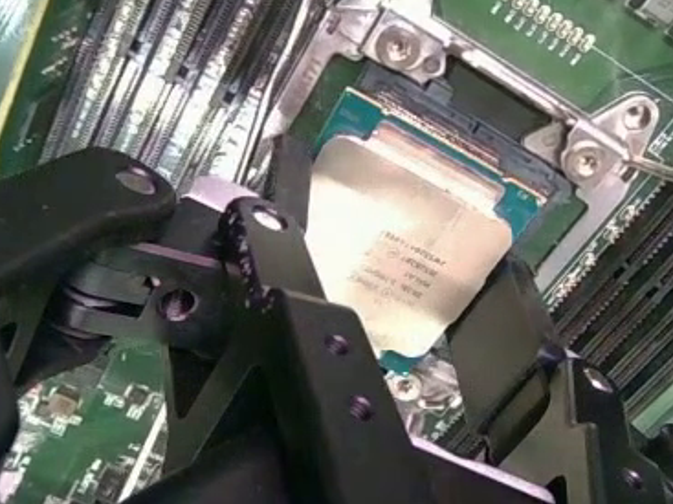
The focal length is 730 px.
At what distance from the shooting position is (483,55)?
14.5 centimetres

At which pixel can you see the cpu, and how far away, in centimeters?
(406, 250), 14.6 centimeters

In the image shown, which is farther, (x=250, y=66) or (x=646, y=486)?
(x=250, y=66)

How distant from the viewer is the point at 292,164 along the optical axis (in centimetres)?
13.5

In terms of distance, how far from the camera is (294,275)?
0.333 feet

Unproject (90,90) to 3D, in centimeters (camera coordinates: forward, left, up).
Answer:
(15.1, 5.1, 3.3)

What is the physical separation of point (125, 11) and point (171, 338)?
0.073 metres

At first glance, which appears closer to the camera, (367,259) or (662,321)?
(367,259)

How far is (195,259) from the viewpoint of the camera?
0.351 ft

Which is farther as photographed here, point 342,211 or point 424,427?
point 424,427

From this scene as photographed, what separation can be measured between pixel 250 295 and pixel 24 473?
152mm

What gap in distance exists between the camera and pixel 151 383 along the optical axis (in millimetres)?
193

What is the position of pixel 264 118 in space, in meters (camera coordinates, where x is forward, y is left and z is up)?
(0.155, 0.015, 0.028)

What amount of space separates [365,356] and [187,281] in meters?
0.032

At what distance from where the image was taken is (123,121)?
0.509ft

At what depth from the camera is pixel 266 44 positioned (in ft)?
0.485

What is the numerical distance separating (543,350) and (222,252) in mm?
57

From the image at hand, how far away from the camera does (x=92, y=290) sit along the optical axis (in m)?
0.100

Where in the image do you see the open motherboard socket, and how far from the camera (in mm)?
[397, 21], 140 mm
